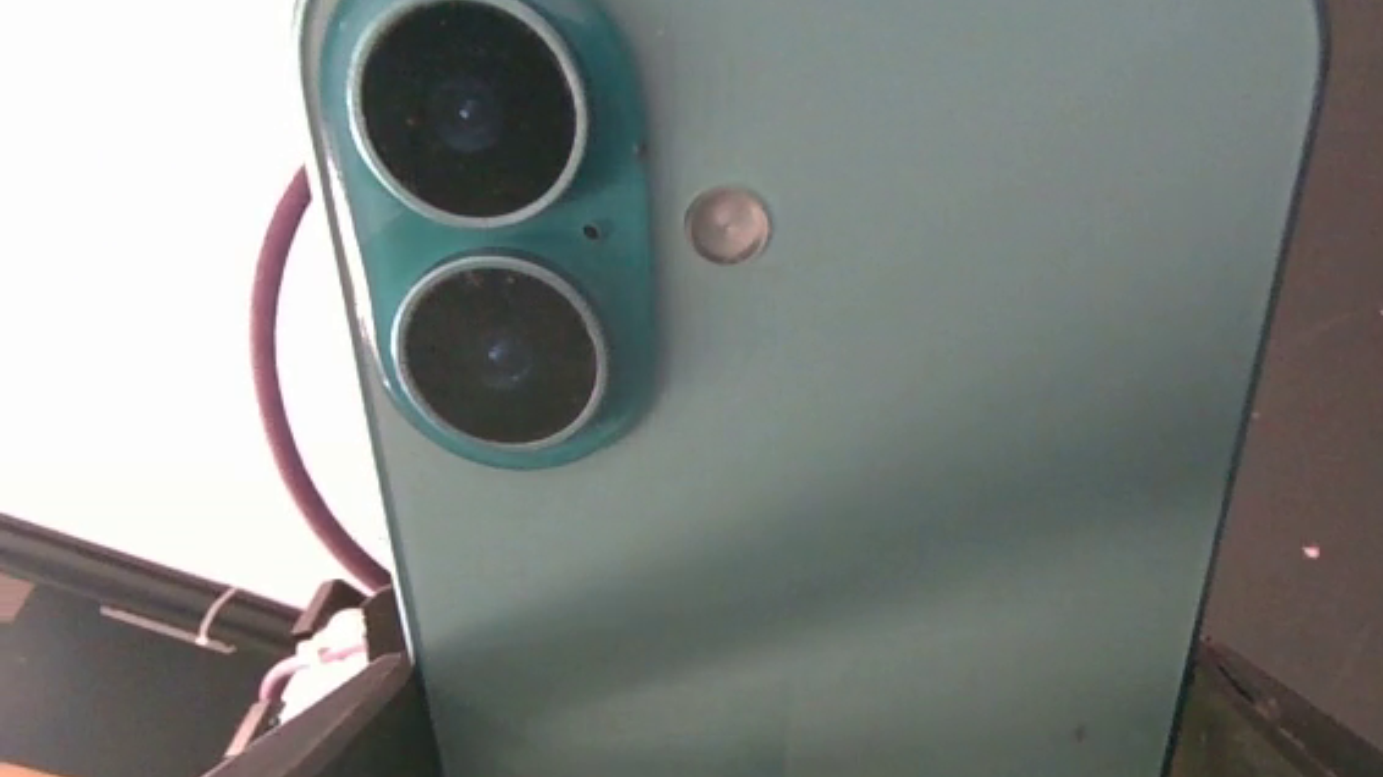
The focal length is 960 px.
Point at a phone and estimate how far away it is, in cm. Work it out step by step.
Pixel: (812, 243)
Edges: (370, 420), (1244, 420)
Apparent span = 1244 - 370 = 874 px
Real span: about 7.1 cm
Depth = focal length * real span / apparent span = 960 * 7.1 / 874 = 7.8 cm
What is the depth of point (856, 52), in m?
0.067
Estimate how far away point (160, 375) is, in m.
0.676
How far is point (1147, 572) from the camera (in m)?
0.082
